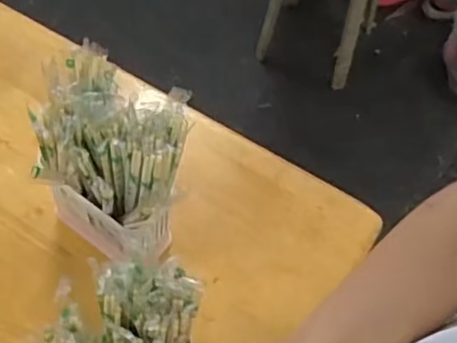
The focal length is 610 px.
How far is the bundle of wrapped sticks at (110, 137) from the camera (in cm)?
67.2
